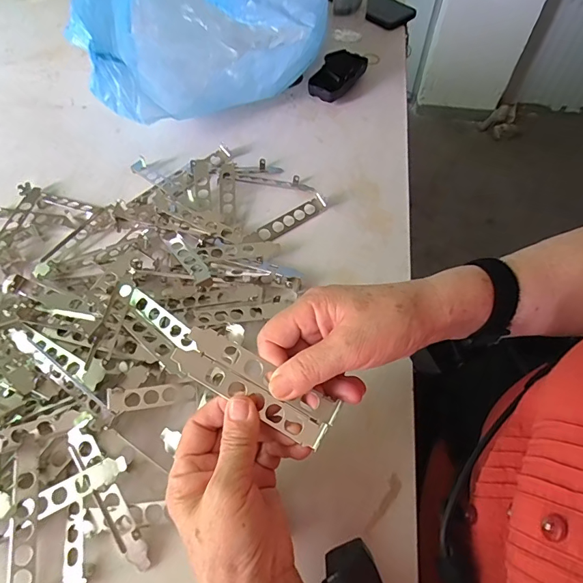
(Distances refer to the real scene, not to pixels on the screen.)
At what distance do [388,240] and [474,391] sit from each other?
0.631 ft

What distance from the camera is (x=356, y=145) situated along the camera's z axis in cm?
55.6

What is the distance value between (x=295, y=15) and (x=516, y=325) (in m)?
0.43

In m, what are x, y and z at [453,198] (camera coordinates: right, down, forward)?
(0.541, -0.309, 1.369)

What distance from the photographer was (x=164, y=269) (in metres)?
0.44

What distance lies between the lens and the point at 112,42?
0.47 meters

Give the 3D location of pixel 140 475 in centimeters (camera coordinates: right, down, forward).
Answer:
(-12.1, 14.8, 32.9)

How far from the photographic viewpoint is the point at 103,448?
1.103ft

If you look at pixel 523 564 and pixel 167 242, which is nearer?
pixel 523 564

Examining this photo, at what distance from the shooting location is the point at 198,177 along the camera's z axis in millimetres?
502

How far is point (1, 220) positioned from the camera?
477 mm

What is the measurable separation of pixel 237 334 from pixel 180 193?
0.22 m

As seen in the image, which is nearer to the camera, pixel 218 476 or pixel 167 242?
pixel 218 476

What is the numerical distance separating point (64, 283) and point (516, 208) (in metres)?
1.34

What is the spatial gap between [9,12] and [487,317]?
95.3 centimetres

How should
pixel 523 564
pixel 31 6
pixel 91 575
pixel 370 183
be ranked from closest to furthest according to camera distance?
pixel 523 564 < pixel 91 575 < pixel 370 183 < pixel 31 6

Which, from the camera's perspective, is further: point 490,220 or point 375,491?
point 490,220

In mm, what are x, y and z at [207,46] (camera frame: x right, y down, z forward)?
(-110, -324, 541)

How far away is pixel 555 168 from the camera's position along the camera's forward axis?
4.901ft

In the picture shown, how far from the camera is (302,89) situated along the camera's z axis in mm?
612

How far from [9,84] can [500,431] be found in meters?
0.80

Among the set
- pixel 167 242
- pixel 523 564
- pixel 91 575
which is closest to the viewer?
pixel 523 564

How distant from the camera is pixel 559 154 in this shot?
1.50m
